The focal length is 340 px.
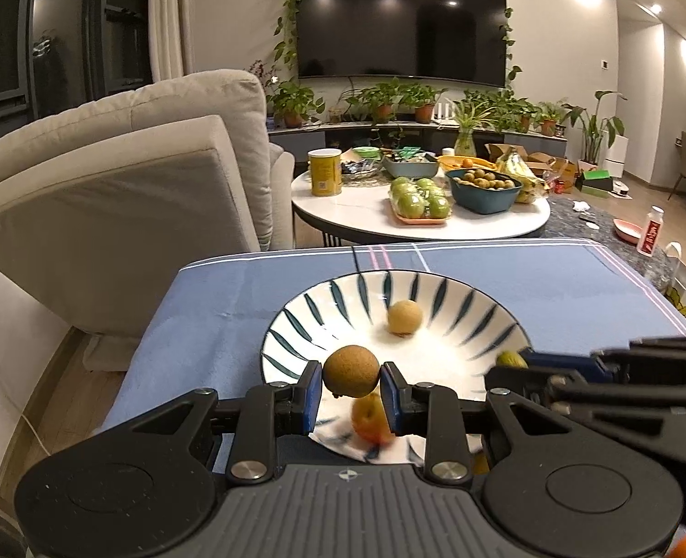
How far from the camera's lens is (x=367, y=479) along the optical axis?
5.8 cm

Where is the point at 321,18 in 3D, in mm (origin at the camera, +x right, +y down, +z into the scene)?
(-158, -1847, 1910)

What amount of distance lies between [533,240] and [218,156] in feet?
1.379

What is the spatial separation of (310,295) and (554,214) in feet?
3.639

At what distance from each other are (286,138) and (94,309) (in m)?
1.922

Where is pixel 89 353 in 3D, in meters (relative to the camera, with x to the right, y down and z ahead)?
(-0.711, 0.201, 0.749)

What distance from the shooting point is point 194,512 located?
0.044 metres

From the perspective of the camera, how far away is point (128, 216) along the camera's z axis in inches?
16.21

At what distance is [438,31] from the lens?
1.996m

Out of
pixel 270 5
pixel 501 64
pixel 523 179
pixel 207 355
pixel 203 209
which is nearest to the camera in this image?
pixel 207 355

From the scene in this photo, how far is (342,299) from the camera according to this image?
11.20 inches

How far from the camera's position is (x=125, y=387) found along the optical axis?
0.737 ft

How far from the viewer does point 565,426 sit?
6.8 centimetres

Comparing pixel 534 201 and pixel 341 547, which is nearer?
pixel 341 547

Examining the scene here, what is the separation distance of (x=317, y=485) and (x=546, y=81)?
130.61 inches

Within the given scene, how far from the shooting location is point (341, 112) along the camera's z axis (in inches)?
91.36

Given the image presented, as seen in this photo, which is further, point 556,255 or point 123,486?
point 556,255

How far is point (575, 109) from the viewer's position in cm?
222.6

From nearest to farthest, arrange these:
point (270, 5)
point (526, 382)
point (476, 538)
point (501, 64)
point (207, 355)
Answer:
1. point (476, 538)
2. point (526, 382)
3. point (207, 355)
4. point (270, 5)
5. point (501, 64)

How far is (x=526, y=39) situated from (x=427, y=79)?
1.052 m

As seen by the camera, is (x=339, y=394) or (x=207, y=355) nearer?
(x=339, y=394)

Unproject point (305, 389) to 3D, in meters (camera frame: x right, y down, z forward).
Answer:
(-0.013, 0.037, 0.111)

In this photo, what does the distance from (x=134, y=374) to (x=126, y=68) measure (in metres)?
2.205
